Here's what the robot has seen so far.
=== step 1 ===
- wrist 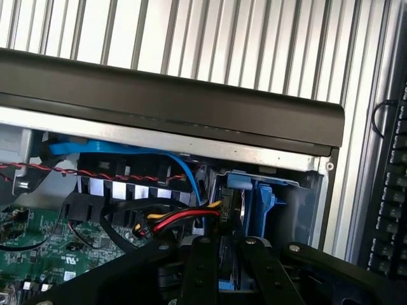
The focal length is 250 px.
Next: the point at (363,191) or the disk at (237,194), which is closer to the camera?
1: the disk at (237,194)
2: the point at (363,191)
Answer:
1
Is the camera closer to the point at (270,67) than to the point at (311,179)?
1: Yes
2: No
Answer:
2
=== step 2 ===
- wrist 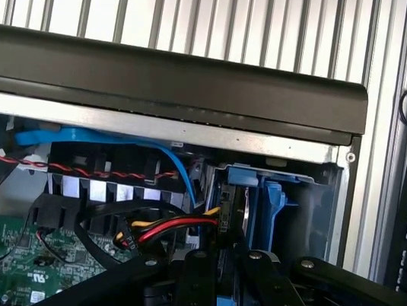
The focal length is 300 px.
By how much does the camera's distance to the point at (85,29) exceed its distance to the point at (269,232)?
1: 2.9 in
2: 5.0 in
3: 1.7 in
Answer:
2
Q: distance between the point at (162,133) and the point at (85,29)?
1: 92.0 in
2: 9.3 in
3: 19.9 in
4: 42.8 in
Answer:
2
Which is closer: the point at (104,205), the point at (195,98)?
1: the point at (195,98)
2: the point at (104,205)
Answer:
1
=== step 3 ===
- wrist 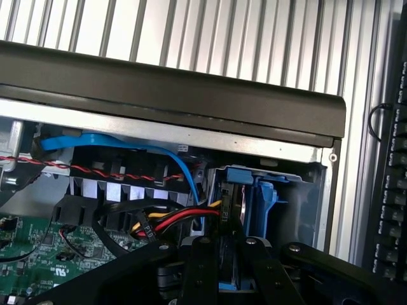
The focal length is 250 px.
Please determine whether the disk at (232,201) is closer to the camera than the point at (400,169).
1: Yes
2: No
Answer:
1
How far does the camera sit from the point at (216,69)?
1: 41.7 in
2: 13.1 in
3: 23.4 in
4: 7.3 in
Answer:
2
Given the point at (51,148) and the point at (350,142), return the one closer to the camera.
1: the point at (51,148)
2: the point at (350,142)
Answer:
1
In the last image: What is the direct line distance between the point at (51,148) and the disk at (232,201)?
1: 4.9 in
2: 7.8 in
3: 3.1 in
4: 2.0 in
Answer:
1
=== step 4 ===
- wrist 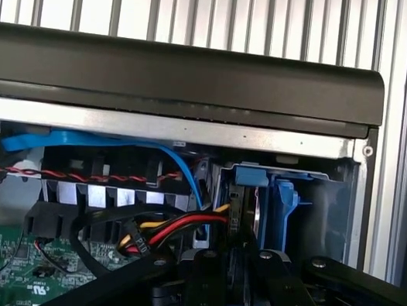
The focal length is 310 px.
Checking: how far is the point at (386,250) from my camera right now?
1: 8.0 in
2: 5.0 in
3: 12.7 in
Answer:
3
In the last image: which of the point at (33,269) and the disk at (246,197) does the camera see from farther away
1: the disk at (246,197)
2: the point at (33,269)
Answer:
2
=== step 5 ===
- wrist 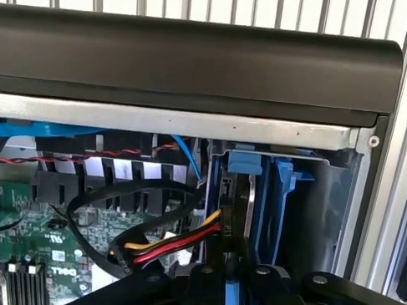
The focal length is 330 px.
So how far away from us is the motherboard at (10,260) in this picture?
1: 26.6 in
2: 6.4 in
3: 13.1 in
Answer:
3
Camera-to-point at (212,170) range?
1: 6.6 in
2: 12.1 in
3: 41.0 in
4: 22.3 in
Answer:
1
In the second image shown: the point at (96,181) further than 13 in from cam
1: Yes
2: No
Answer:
2
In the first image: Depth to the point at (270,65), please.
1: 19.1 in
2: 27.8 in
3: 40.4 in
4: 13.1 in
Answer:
4
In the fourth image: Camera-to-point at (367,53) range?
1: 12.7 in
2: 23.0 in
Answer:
1
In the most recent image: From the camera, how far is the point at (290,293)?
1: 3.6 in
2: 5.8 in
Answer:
1
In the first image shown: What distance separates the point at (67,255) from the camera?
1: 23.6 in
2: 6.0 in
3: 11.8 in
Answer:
3
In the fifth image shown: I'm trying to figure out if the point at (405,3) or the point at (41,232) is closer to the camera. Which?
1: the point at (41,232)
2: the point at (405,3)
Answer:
2
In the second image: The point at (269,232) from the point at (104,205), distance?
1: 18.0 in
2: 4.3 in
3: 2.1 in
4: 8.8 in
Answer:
2
